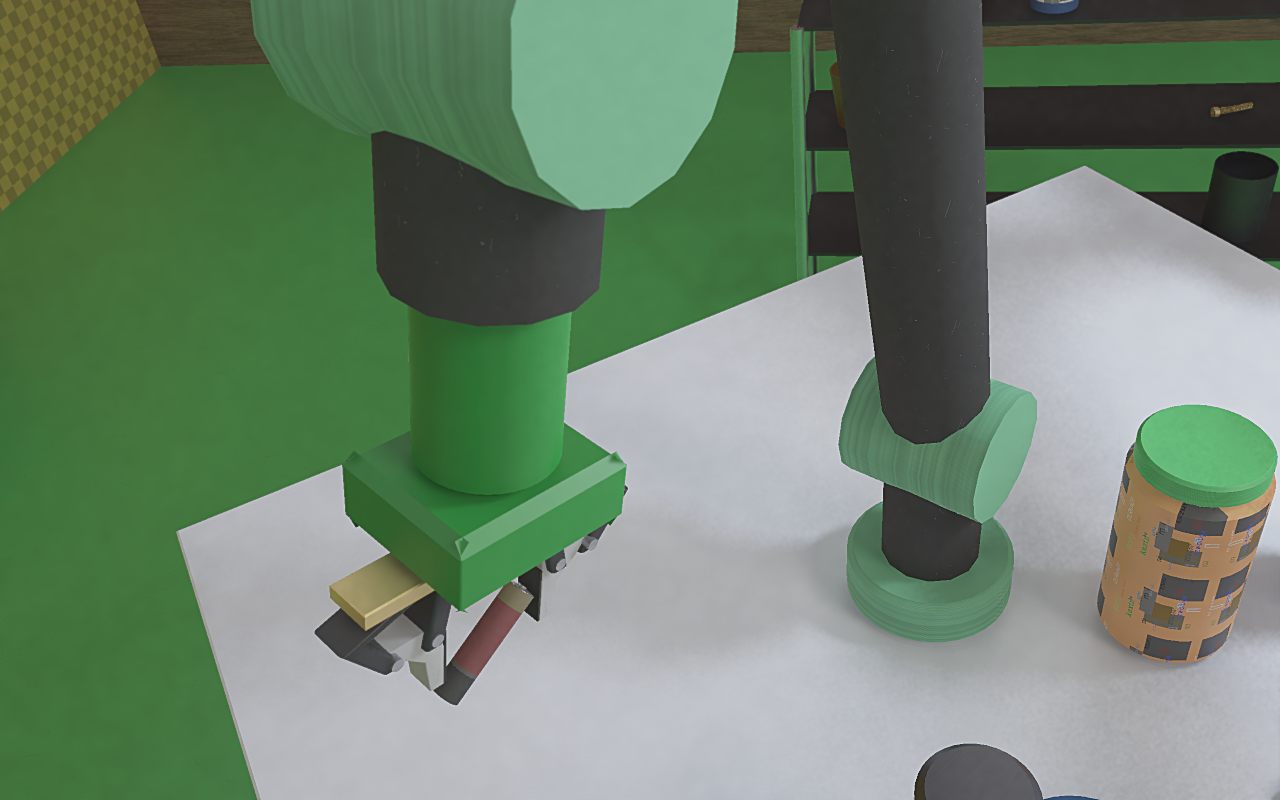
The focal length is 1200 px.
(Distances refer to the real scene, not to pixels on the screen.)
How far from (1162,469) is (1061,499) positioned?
188 millimetres

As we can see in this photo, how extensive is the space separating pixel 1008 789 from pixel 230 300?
2.635 m

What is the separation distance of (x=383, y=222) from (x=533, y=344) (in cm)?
4.9

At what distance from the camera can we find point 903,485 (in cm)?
67.6

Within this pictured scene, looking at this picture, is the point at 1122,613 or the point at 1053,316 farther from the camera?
the point at 1053,316

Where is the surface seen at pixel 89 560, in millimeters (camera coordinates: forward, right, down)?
(2219, -1017, 296)

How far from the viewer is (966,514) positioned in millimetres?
657

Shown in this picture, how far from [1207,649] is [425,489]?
0.535m

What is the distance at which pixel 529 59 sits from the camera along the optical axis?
9.25 inches

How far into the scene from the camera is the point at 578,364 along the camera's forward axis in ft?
8.254

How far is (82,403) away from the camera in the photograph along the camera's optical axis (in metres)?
2.599

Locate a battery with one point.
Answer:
(484,641)

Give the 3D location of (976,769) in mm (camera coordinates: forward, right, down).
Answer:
(515, 144, 158)

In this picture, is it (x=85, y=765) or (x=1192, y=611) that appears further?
(x=85, y=765)

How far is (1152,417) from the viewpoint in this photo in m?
0.657

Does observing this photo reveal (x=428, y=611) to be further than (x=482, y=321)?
Yes

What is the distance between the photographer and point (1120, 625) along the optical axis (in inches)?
27.67

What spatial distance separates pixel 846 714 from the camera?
2.296ft
